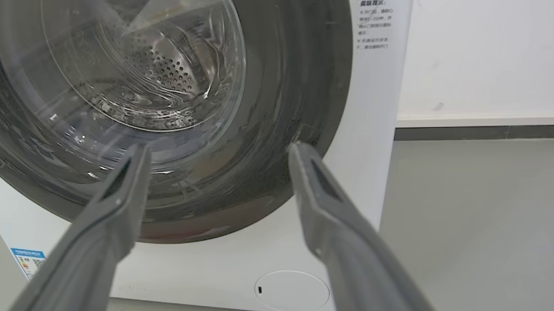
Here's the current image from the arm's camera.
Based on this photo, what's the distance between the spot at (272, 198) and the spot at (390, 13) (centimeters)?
23 centimeters
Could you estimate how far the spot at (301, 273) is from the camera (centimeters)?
56 centimeters
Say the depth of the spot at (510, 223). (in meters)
0.82 meters
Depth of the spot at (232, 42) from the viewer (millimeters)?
362 millimeters
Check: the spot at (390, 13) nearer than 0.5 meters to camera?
yes
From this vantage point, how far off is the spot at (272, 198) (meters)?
0.42 meters
